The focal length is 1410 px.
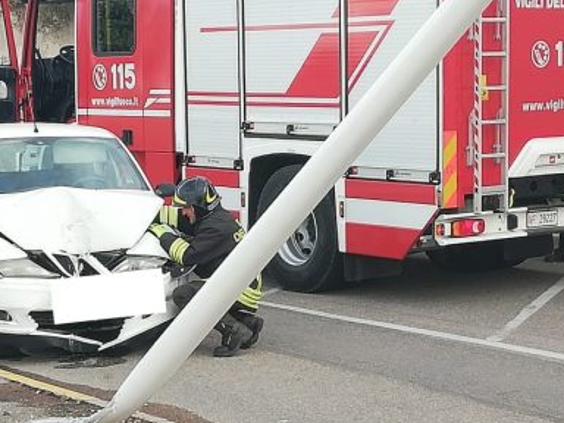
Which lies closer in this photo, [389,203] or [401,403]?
[401,403]

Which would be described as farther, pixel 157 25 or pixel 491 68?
pixel 157 25

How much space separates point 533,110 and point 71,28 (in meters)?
6.70

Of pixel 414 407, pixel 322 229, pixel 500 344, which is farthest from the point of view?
pixel 322 229

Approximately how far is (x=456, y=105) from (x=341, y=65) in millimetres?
1201

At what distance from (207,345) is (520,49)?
368cm

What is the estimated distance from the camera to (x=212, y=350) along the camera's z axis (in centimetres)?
1009

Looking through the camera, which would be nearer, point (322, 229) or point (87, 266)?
point (87, 266)

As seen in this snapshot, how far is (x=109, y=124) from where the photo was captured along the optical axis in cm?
1475

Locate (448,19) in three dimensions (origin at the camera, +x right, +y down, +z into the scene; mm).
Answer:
(686, -788, 5817)

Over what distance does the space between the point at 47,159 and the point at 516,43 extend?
12.9 feet

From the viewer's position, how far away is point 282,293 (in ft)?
42.2

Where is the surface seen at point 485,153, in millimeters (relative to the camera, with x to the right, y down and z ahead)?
(1659, -473, 11493)

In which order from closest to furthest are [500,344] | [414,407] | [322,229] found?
[414,407], [500,344], [322,229]

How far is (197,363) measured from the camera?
969 centimetres

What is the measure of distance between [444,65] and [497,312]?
6.84ft

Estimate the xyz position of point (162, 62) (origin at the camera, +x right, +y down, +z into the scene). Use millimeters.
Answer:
(-1173, -1461, 13908)

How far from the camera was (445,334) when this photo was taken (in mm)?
10723

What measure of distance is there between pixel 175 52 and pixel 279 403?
19.6ft

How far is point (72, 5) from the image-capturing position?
15.4m

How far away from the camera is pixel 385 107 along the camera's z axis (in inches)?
236

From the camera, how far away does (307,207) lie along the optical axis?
619cm

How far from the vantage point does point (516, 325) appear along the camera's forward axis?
11.0 m
